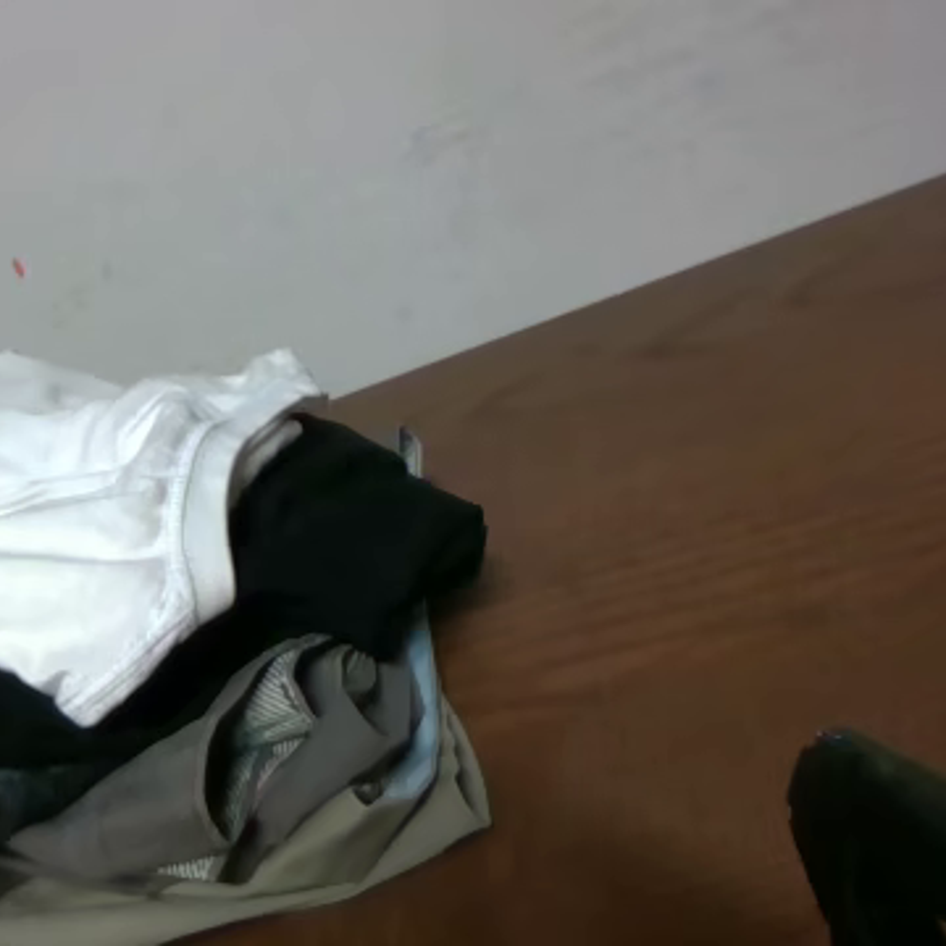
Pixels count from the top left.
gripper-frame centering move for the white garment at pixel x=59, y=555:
Left by 11.1 cm, down by 7.7 cm.
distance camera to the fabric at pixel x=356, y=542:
31.0 cm.
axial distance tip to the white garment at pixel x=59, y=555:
17.2 cm.
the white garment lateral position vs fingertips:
Left by 11.1 cm.
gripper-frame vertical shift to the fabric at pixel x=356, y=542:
Down by 8.7 cm.
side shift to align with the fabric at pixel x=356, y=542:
Left by 1.4 cm.
